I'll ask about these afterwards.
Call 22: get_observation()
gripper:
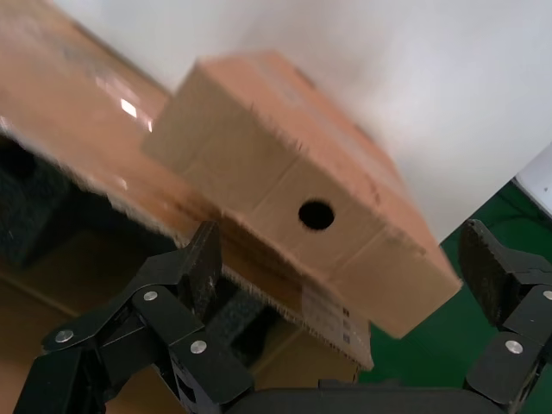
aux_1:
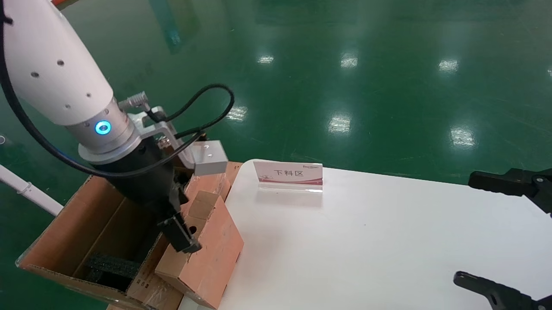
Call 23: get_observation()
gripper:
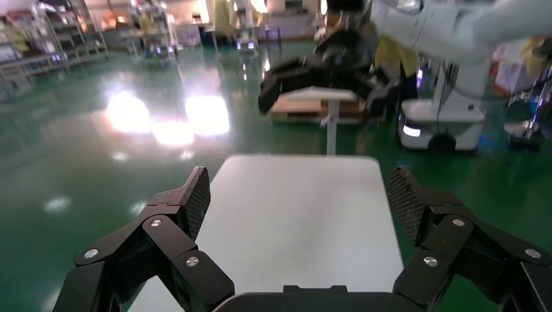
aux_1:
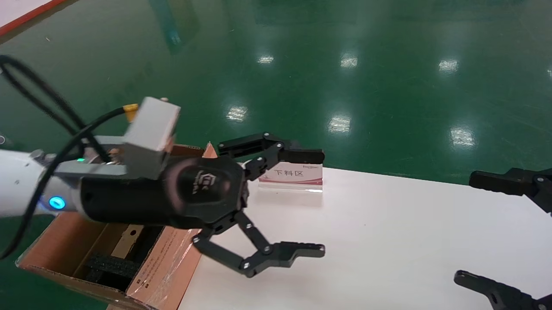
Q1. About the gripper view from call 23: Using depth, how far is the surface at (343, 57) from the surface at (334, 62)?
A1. 12 mm

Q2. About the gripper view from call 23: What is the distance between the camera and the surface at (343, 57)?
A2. 333 mm

